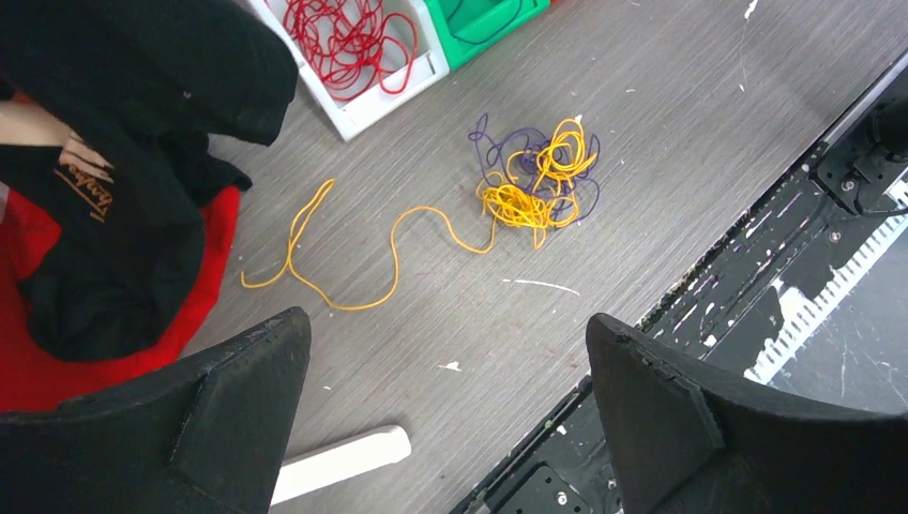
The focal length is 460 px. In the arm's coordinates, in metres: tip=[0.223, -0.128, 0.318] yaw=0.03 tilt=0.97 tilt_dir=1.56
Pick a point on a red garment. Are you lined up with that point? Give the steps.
Red garment: at (42, 380)
Spot straight below the gripper: (429, 308)
Gap right in the image ≈ -0.274 m
Gap up in the image ≈ -0.051 m
Image right, in the arm's axes = (cos(yaw), sin(yaw)) = (cos(0.03), sin(0.03)) = (1.000, 0.030)
Image up, in the arm's axes = (-sin(yaw), cos(yaw)) = (-0.030, 1.000)
Move = gap right * image right + gap up * image up = -0.274 * (1.000, 0.030) + (-0.051) * (-0.030, 1.000) = (-0.272, -0.059) m
Target = tip + move = (0.223, -0.128) + (-0.272, -0.059) = (-0.049, -0.187) m
Distance to move = sqrt((-0.272)^2 + (-0.059)^2) = 0.278 m
Lined up (within 0.02 m)? 0.278 >= 0.02, so no
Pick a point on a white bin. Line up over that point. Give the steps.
White bin: at (358, 112)
Spot straight below the gripper: (429, 308)
Gap right in the image ≈ -0.067 m
Gap up in the image ≈ 0.176 m
Image right, in the arm's axes = (cos(yaw), sin(yaw)) = (cos(0.03), sin(0.03)) = (1.000, 0.030)
Image up, in the arm's axes = (-sin(yaw), cos(yaw)) = (-0.030, 1.000)
Move = gap right * image right + gap up * image up = -0.067 * (1.000, 0.030) + 0.176 * (-0.030, 1.000) = (-0.072, 0.174) m
Target = tip + move = (0.223, -0.128) + (-0.072, 0.174) = (0.151, 0.046) m
Distance to move = sqrt((-0.072)^2 + 0.174^2) = 0.188 m
Lined up before the move (within 0.02 m)? 0.188 >= 0.02, so no
